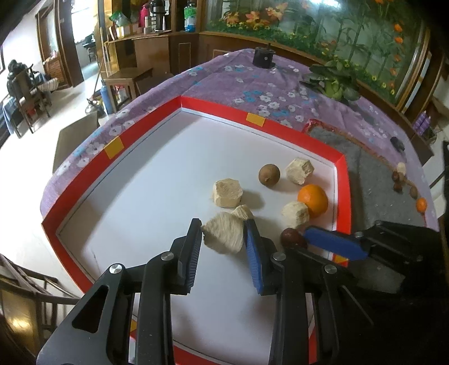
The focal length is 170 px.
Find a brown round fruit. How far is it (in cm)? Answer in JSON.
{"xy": [269, 174], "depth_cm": 16.3}
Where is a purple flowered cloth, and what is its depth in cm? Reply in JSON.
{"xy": [252, 84], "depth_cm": 34.9}
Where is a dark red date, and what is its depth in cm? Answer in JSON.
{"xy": [292, 237], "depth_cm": 12.9}
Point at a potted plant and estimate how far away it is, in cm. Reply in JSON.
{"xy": [334, 81], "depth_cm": 33.5}
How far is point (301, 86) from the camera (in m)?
0.390
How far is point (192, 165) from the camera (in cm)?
18.8
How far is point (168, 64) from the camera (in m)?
1.172
